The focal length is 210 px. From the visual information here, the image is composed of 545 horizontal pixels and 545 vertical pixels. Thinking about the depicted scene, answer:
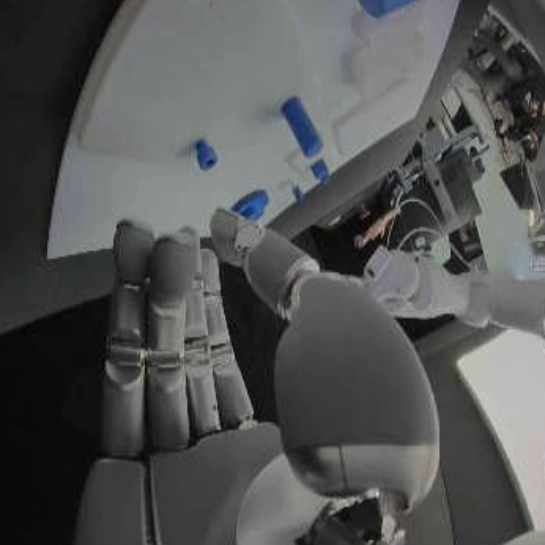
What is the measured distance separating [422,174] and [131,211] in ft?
5.07

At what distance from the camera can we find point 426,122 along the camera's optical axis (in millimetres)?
366

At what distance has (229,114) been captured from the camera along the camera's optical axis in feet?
0.46

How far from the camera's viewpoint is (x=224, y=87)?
0.12 meters

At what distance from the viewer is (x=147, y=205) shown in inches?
6.55

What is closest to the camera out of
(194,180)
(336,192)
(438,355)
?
(194,180)

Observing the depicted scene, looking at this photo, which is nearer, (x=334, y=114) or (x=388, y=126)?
(x=334, y=114)

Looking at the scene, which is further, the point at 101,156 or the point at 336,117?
the point at 336,117

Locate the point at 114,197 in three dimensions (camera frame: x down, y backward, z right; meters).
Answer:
(-0.049, -0.130, -0.118)

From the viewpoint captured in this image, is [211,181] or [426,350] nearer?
[211,181]

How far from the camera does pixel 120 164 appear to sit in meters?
0.11

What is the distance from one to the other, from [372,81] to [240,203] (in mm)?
201

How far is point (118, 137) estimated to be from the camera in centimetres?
9.6

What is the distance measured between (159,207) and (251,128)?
10.2 cm

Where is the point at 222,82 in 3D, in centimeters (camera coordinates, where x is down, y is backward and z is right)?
(-9.6, -11.2, -2.9)

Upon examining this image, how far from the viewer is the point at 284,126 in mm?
192

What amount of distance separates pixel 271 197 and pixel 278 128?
153mm

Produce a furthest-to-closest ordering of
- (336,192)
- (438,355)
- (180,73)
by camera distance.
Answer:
(438,355), (336,192), (180,73)

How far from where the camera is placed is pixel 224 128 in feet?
0.49

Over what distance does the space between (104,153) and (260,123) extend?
0.12m

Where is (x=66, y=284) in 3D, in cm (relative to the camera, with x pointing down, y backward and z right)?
(0.4, -18.6, -25.3)

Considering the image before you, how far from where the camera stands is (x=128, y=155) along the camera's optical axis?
0.362ft

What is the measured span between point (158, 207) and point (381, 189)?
1928 mm
